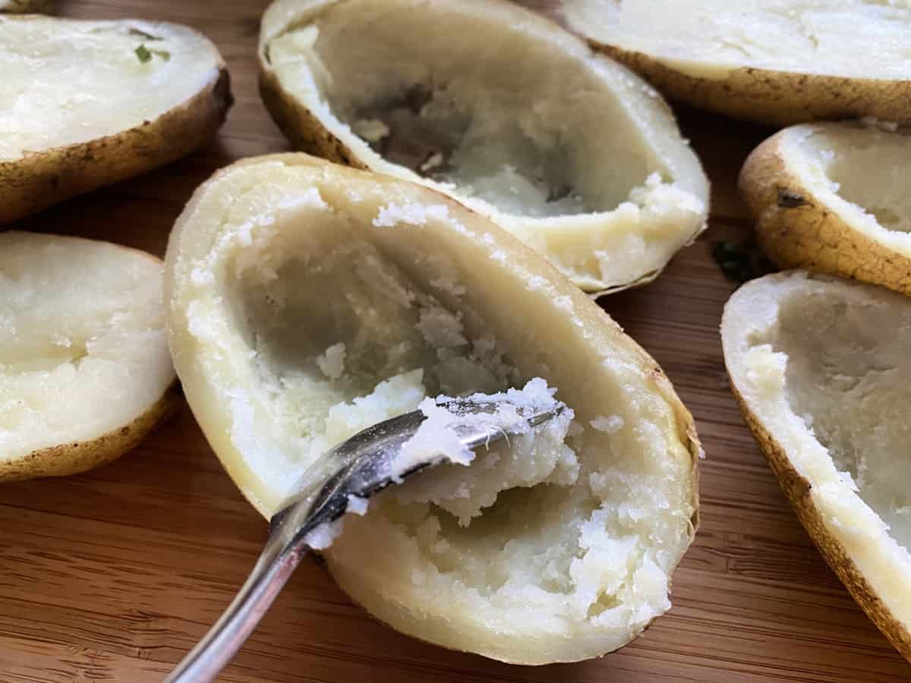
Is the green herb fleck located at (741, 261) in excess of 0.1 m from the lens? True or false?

True.

